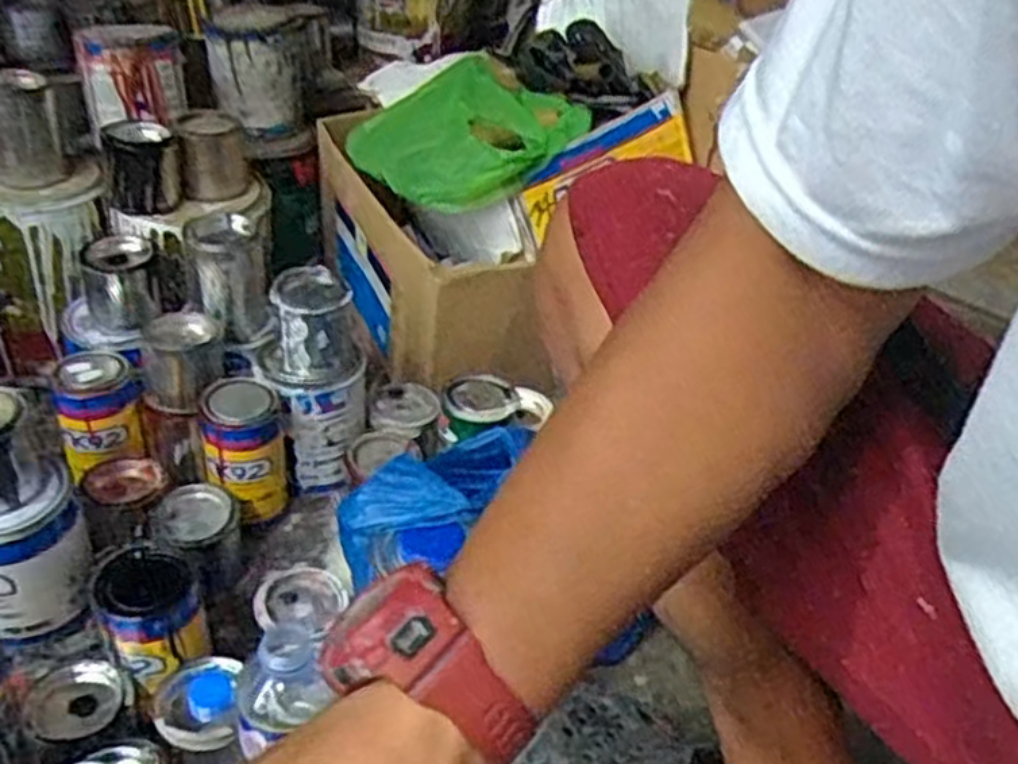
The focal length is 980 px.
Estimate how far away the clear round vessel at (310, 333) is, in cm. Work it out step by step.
Edges: (310, 265), (310, 387)
Physical size ≈ 11.5 cm
Size in pixels = 387 − 265 = 122 px
Depth = focal length × physical size / size in pixels = 980 × 11.5 / 122 = 92.4 cm
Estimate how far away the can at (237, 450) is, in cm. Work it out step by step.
Edges: (232, 377), (256, 523)
Physical size ≈ 13.7 cm
Size in pixels = √((256 − 232)² + (523 − 377)²) = 148 px
Depth = focal length × physical size / size in pixels = 980 × 13.7 / 148 = 90.7 cm
